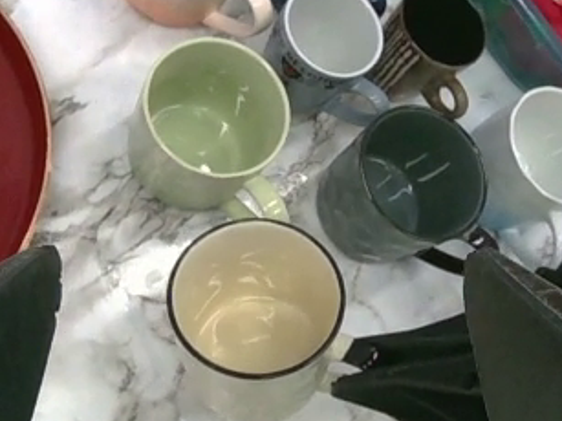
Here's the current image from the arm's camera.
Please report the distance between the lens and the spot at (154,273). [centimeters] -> 46.4
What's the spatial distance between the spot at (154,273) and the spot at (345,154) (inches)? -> 5.7
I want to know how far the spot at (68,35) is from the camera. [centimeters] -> 48.7
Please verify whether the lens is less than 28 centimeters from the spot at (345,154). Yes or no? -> no
